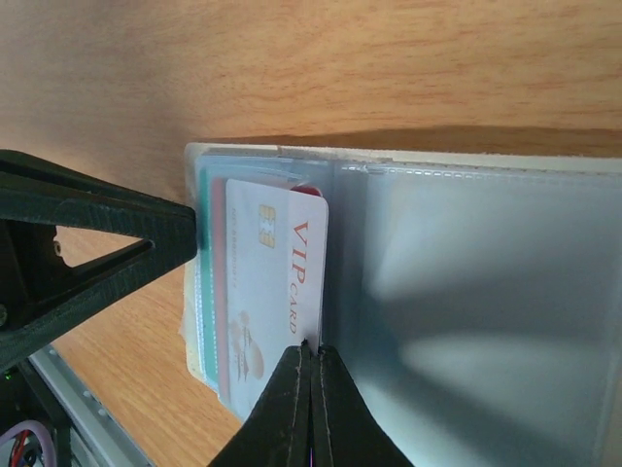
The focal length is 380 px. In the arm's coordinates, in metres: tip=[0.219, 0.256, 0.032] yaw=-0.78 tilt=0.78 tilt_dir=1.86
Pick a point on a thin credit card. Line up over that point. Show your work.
Thin credit card: pixel (277, 226)
Where the gripper would land: (358, 341)
Gap right in the image: about -0.015 m
Gap up in the image: about 0.034 m
Image right, in the arm's axes = (cos(yaw), sin(yaw)) = (cos(-0.78), sin(-0.78)) = (0.711, -0.703)
Image up, in the arm's axes = (-sin(yaw), cos(yaw)) = (0.703, 0.711)
Move = gap right * image right + gap up * image up = -0.015 * (0.711, -0.703) + 0.034 * (0.703, 0.711) = (0.013, 0.035) m
Target = tip + move = (0.219, 0.256) + (0.013, 0.035) = (0.232, 0.291) m
Length of the move = sqrt(0.013^2 + 0.035^2) = 0.037 m
Lined up before moving (within 0.02 m)? 0.037 >= 0.02, so no
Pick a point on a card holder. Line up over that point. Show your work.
Card holder: pixel (471, 313)
Where the gripper would land: (358, 341)
Gap right in the image: about 0.033 m
Gap up in the image: about 0.015 m
Image right, in the arm's axes = (cos(yaw), sin(yaw)) = (cos(-0.78), sin(-0.78)) = (0.711, -0.703)
Image up, in the arm's axes = (-sin(yaw), cos(yaw)) = (0.703, 0.711)
Move = gap right * image right + gap up * image up = 0.033 * (0.711, -0.703) + 0.015 * (0.703, 0.711) = (0.034, -0.013) m
Target = tip + move = (0.219, 0.256) + (0.034, -0.013) = (0.253, 0.243) m
Length of the move = sqrt(0.034^2 + (-0.013)^2) = 0.036 m
Lined up before moving (within 0.02 m)? 0.036 >= 0.02, so no
